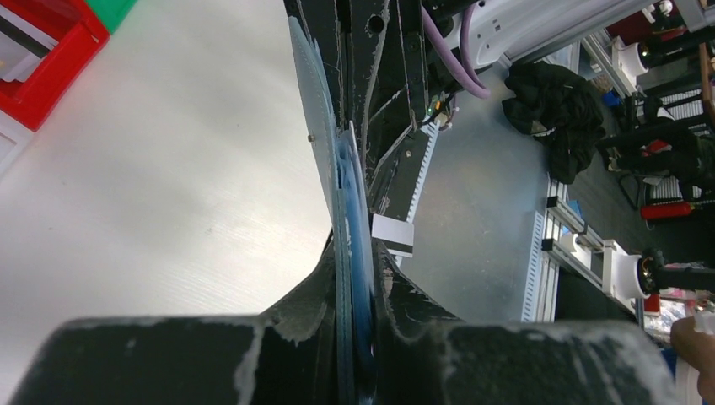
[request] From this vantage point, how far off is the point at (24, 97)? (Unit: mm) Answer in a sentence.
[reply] I'd say 299 mm.
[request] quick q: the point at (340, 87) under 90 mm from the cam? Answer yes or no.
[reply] no
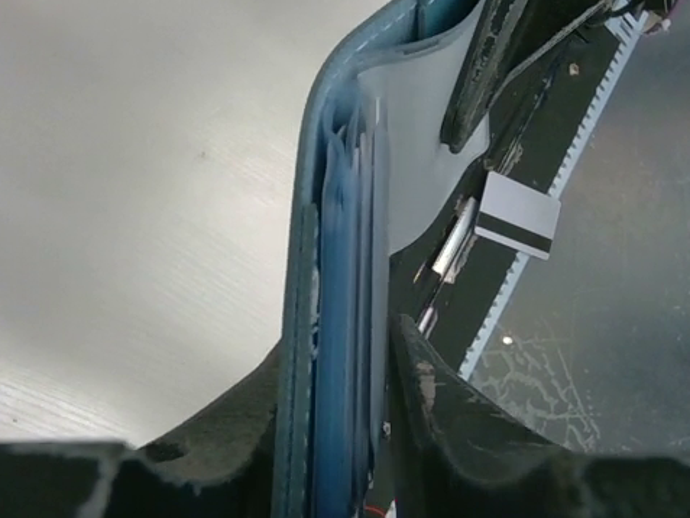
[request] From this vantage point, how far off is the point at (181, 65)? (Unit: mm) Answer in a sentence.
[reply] I'd say 407 mm.
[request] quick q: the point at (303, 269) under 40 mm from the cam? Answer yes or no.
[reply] no
